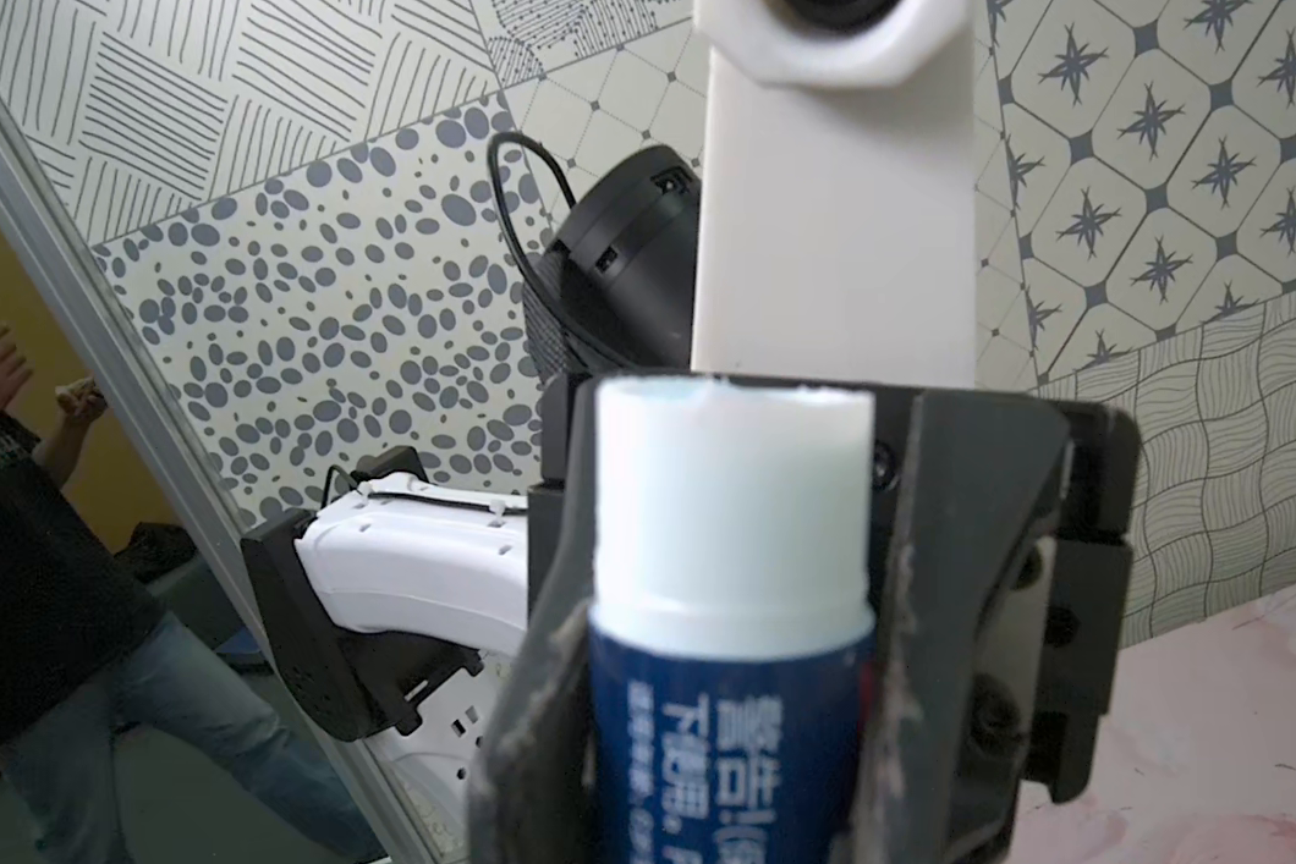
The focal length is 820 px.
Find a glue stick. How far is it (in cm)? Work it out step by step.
Position in the image: (732, 623)
Edges: (602, 832), (841, 832)
Apparent size = 841 - 602 = 239 px
Actual size ≈ 1.9 cm
Distance from the camera = focal length * actual size / apparent size = 820 * 1.9 / 239 = 6.5 cm
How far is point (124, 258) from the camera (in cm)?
59.0
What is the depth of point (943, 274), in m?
0.12
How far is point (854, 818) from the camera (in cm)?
6.6
